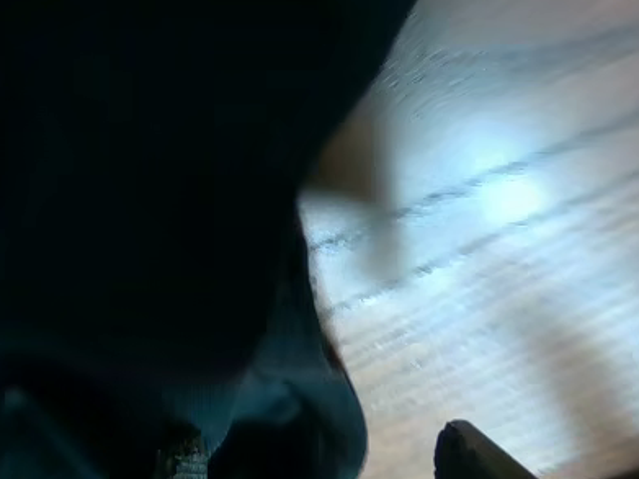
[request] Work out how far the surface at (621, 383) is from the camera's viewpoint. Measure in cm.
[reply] It's 13.7cm away.
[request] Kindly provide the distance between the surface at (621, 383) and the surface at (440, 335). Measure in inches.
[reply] 2.2in or so.
